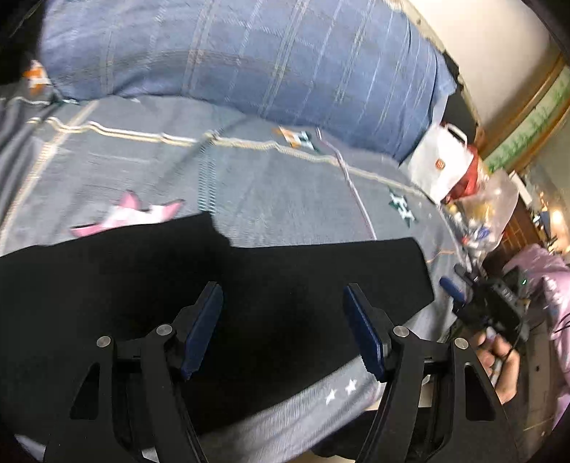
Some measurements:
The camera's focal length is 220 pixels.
(1) how far away is the spot at (125, 85) from the camera in this shot
1. 0.23 meters
2. 0.34 meters
3. 0.11 meters
4. 0.16 meters
Solution: 1
(2) From the camera's point of view, which is nearer: the spot at (272, 297) or the spot at (156, 135)?
1. the spot at (156, 135)
2. the spot at (272, 297)
Solution: 2
(3) Find the distance between the spot at (328, 347) and the camera.
1. 0.39 meters
2. 0.08 meters
3. 0.18 meters
4. 0.86 meters
Solution: 3
(4) Report the depth value at the spot at (419, 260).
1. 0.49 meters
2. 0.32 meters
Solution: 2
(5) Please estimate how far the spot at (419, 260) lies from the spot at (128, 278).
1. 0.39 meters
2. 0.62 meters
Solution: 1
(6) Give an estimate of the distance between the spot at (156, 135) and the spot at (272, 297).
1. 0.11 meters
2. 0.90 meters
3. 0.45 meters
4. 0.23 meters
Solution: 4
(7) I want to know how far the spot at (128, 278) is from the camera.
1. 0.13 meters
2. 0.08 meters
Solution: 1
